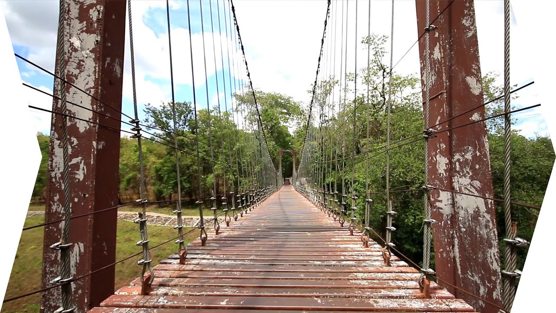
Input: Give me the range from the camera to the wooden bridge deck located at (284, 269). Give it in metres. Tell me briefly.
Output: 1.71 meters.
Input: Quick check: how far is the wooden bridge deck located at (284, 269) from the spot at pixel (485, 240) in metres? Tell me briefly.
Output: Estimated: 1.01 meters.
Input: How far is the spot at pixel (88, 63) from me, looking through this camera in metres? Tell me briefly.
Output: Roughly 1.48 meters.
